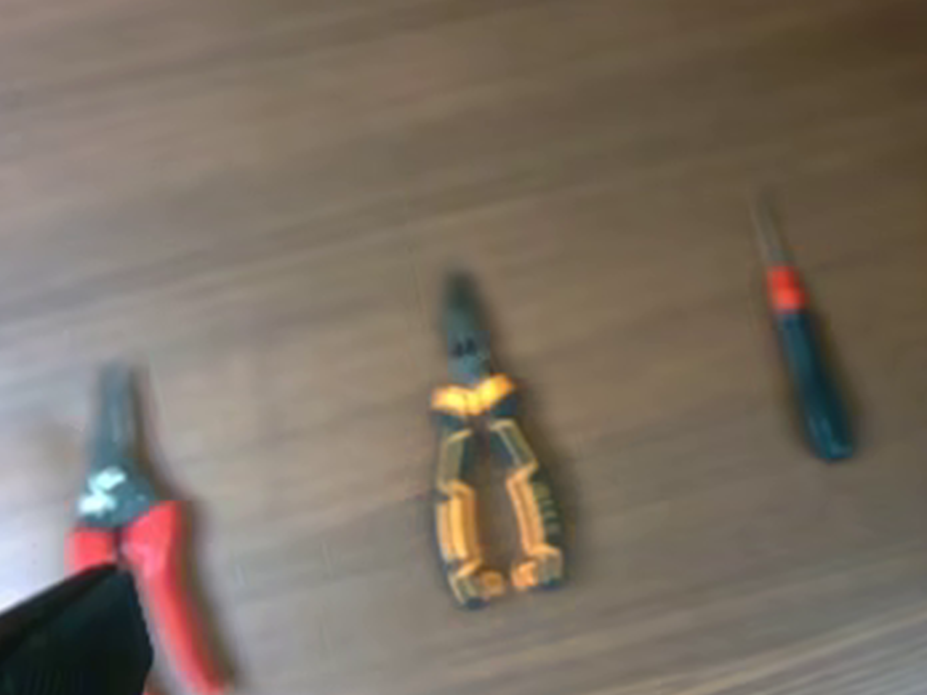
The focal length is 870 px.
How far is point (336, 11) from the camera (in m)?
0.508
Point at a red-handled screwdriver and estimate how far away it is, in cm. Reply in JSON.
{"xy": [821, 403], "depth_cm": 42.0}
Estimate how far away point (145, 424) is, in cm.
43.4
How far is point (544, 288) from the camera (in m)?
0.451
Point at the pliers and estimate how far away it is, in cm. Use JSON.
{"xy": [129, 515], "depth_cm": 40.8}
